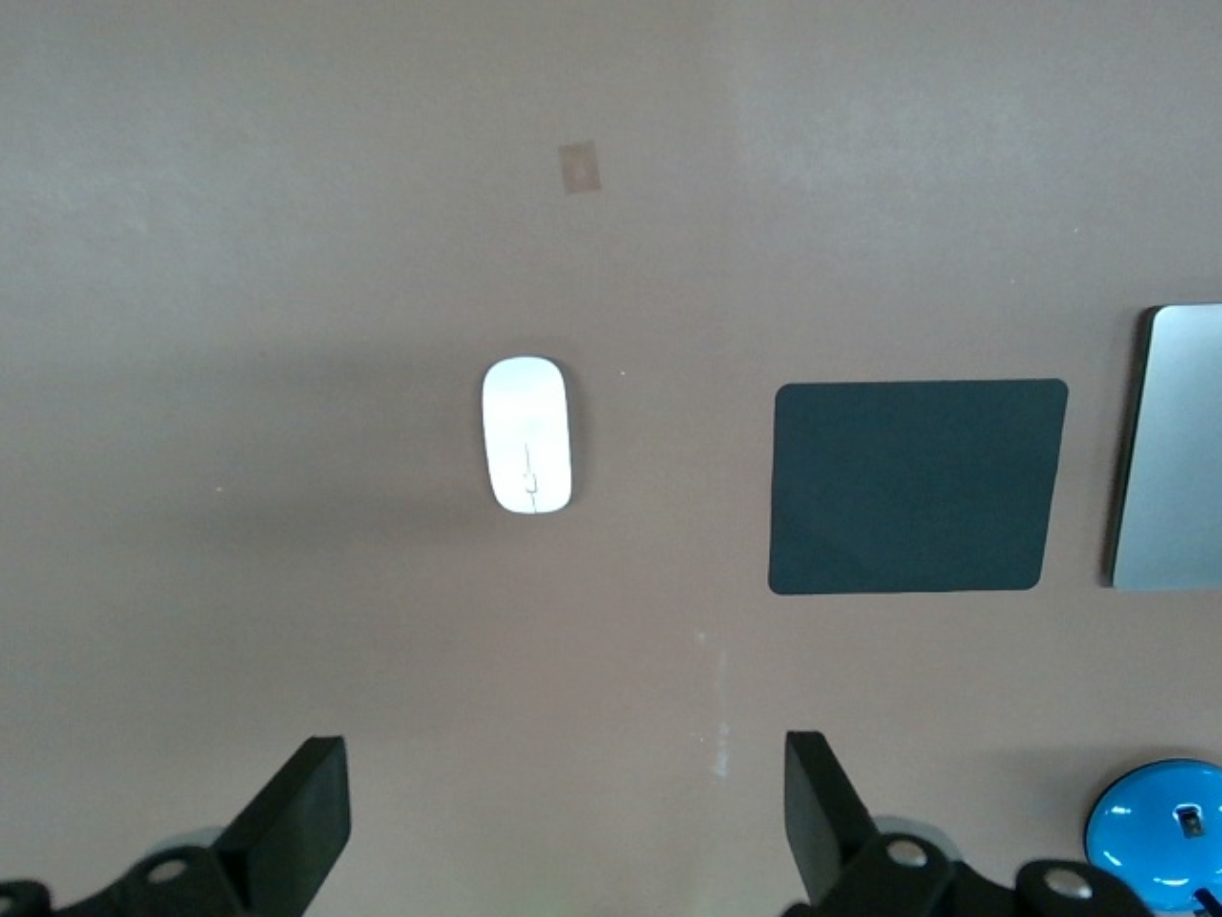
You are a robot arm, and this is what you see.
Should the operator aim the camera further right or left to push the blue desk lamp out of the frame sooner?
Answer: Left
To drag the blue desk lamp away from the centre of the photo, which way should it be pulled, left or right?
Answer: Right
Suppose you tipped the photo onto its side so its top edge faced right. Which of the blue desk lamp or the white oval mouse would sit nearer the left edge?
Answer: The blue desk lamp
